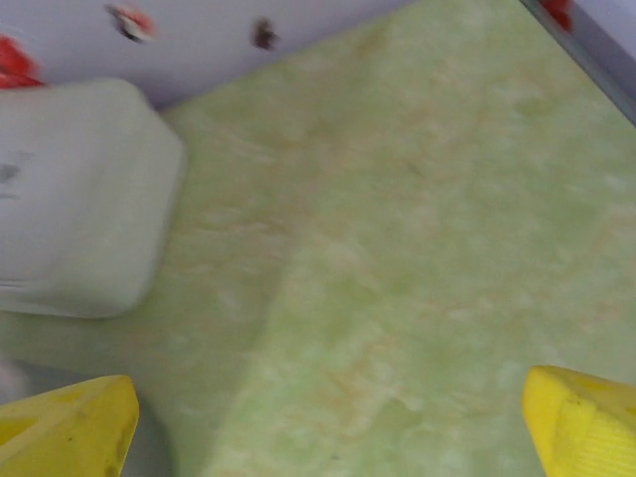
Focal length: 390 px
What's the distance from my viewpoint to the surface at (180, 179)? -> 43.6cm
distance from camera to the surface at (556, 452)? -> 8.1cm
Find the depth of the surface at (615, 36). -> 38.9cm
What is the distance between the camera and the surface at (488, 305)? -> 30.6cm
